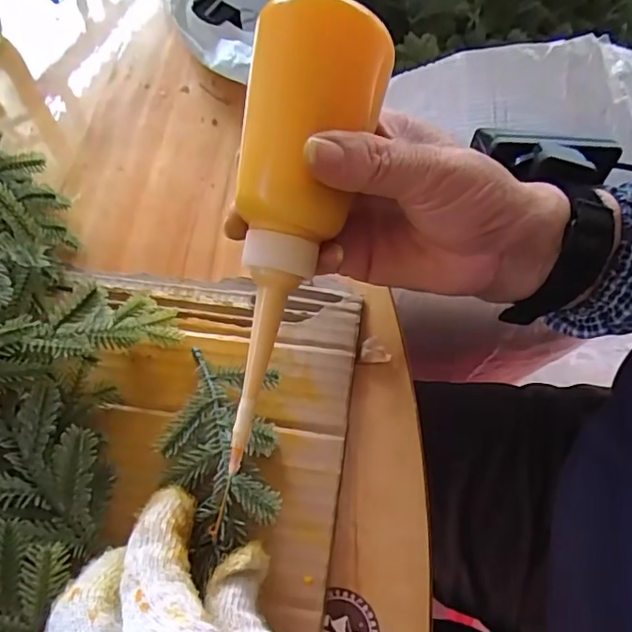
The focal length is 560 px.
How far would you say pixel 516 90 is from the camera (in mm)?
312

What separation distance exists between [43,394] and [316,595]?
13.7cm

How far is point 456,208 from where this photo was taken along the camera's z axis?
228mm

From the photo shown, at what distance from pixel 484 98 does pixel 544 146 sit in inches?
2.09

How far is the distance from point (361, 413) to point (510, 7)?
1.452ft

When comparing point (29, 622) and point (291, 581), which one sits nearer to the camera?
point (29, 622)

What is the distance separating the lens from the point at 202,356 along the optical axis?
27.3 centimetres

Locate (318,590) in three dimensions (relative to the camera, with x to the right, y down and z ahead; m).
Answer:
(0.001, 0.112, 0.223)

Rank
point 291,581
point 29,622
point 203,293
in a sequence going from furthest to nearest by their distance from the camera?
point 203,293, point 291,581, point 29,622

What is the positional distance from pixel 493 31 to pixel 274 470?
46.8cm

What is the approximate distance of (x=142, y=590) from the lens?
0.176 metres

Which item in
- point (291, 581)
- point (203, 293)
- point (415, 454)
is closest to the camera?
point (291, 581)

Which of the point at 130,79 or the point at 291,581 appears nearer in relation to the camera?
the point at 291,581

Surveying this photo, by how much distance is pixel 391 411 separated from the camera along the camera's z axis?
271 millimetres

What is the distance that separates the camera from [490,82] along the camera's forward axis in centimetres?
30.9

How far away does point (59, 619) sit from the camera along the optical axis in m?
0.176

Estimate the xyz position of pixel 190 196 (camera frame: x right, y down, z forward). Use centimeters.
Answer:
(-7.8, -7.3, 35.0)

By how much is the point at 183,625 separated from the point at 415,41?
1.523ft

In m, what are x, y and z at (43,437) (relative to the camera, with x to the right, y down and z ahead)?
(-0.107, 0.048, 0.219)

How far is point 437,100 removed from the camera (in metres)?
0.314

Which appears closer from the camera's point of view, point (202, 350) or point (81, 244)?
point (202, 350)

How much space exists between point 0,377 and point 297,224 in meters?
0.134

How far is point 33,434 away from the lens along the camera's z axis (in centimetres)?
22.0
